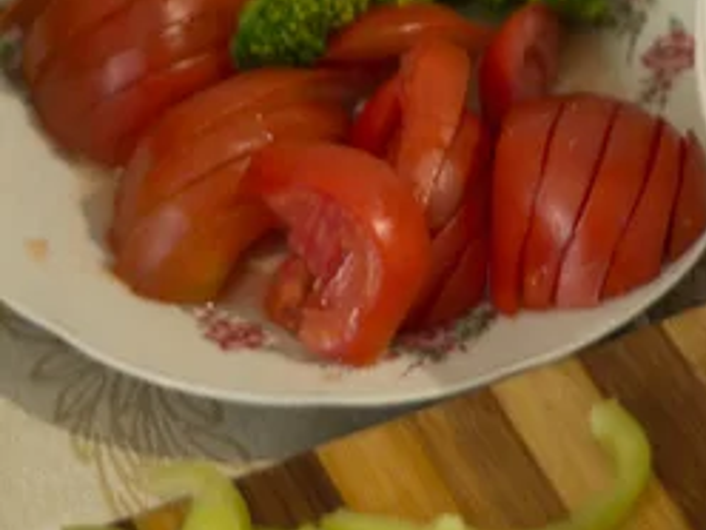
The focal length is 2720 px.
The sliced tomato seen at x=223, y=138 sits 71cm from the camera.
